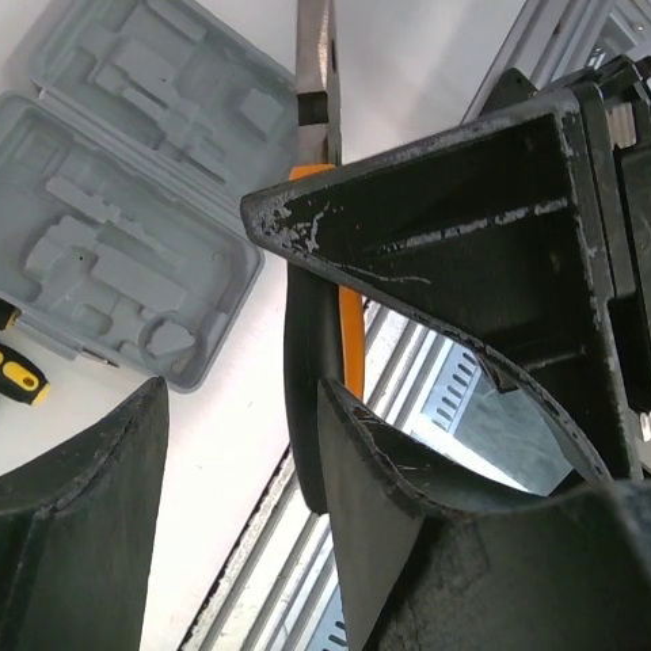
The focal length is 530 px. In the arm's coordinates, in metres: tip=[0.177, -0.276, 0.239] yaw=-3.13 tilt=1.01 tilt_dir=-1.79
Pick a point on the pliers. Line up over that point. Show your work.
Pliers: pixel (324, 335)
Spot straight below the gripper: (132, 383)
Offset right in the picture ≈ 0.023 m
Offset up in the picture ≈ 0.016 m
Picture right, in the arm's axes = (cos(yaw), sin(yaw)) = (cos(-3.13), sin(-3.13)) = (-1.000, -0.012)
Picture up, in the arm's axes = (-sin(yaw), cos(yaw)) = (0.012, -1.000)
Move = offset right · picture right + offset up · picture up = 0.023 · (-1.000, -0.012) + 0.016 · (0.012, -1.000) = (-0.023, -0.016) m
New position = tip + move = (0.177, -0.276) + (-0.023, -0.016) = (0.154, -0.292) m
Length of the move = √((-0.023)² + (-0.016)²) = 0.028 m
Lined up already (within 0.02 m)? 0.028 ≥ 0.02, so no
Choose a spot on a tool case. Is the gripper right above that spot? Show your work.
Tool case: pixel (87, 206)
Spot straight below the gripper: (132, 383)
Offset right in the picture ≈ -0.033 m
Offset up in the picture ≈ 0.115 m
Picture right, in the arm's axes = (cos(yaw), sin(yaw)) = (cos(-3.13), sin(-3.13)) = (-1.000, -0.012)
Picture up, in the arm's axes = (-sin(yaw), cos(yaw)) = (0.012, -1.000)
Move = offset right · picture right + offset up · picture up = -0.033 · (-1.000, -0.012) + 0.115 · (0.012, -1.000) = (0.034, -0.115) m
New position = tip + move = (0.177, -0.276) + (0.034, -0.115) = (0.211, -0.391) m
Length of the move = √(0.034² + (-0.115)²) = 0.120 m
Lined up (within 0.02 m)? 0.120 ≥ 0.02, so no
